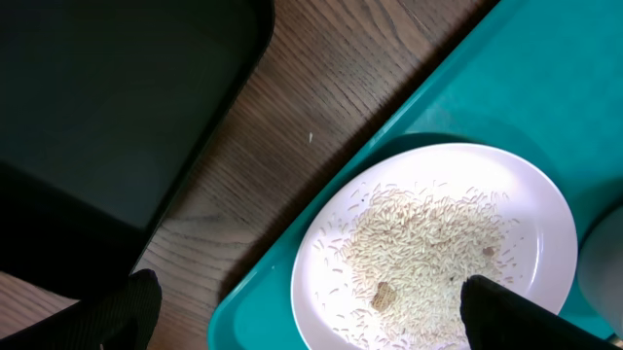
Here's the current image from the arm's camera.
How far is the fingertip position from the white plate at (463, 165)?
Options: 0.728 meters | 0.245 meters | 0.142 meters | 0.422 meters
0.142 meters
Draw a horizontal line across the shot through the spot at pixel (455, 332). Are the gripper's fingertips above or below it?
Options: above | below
above
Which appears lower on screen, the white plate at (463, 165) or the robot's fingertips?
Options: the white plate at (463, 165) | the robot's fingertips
the robot's fingertips
